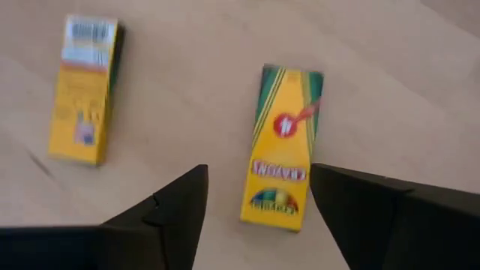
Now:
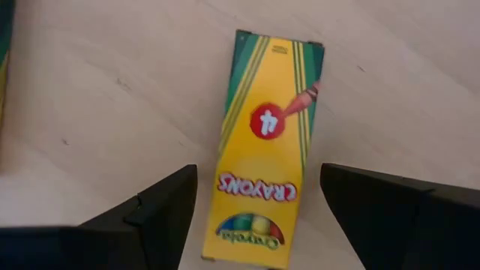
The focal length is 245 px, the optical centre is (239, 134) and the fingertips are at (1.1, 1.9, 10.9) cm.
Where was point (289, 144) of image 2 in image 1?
[300, 141]
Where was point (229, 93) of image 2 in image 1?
[258, 107]
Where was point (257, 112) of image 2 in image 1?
[278, 120]
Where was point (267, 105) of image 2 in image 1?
[284, 115]
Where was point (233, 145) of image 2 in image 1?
[262, 142]
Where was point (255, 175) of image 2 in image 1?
[277, 161]
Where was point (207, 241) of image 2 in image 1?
[244, 208]
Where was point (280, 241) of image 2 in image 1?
[296, 209]
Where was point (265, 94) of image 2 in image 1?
[283, 107]
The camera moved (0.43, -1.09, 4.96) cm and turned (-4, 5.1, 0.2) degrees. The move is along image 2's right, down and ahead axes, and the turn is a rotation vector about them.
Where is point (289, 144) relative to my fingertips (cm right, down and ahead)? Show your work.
Match in image 1: (300, 141)
Lens distortion: small
Without the rotation = (300, 141) rotated by (4, -5.1, -0.2) degrees = (277, 124)
Disparity in y = 124 - 144 = -20 px
Pixels from centre = 124 - 134 = -10 px
Depth = (focal length × move down - pixels from centre × move ahead) / disparity = (245 × (-1.09) - (-10) × 4.96) / (-20) = (-267.05 - (-49.6)) / (-20) = -217.45 / (-20) = 10.9 cm
Right of the camera = (x - centre x) × depth / focal length = (289 - 239) × 10.9 / 245 = 2.2 cm
Down from the camera = (y - centre y) × depth / focal length = (144 - 134) × 10.9 / 245 = 0.4 cm
From the fingertips = (right, down, depth) - fingertips = (2.2, 0.4, 10.9) - (1.1, 1.9, 10.9) = (1.1, -1.5, 0.0) cm
If I closed now, would that point be between the fingertips? maybe
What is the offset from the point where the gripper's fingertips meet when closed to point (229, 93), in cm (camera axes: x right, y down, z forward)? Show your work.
Match in image 1: (258, 107)
Lens distortion: small
Without the rotation = (258, 107) rotated by (4, -5.1, -0.2) degrees = (236, 90)
Disparity in x = 236 - 229 = 7 px, too small to triangulate
Estimated depth ≈ 9.8 cm
Right of the camera = (x - centre x) × depth / focal length = (229 - 239) × 9.8 / 245 = -0.4 cm
Down from the camera = (y - centre y) × depth / focal length = (93 - 134) × 9.8 / 245 = -1.6 cm
From the fingertips = (right, down, depth) - fingertips = (-0.4, -1.6, 9.8) - (1.1, 1.9, 10.9) = (-1.5, -3.5, -1.1) cm
If I closed now, would that point be between the fingertips? no
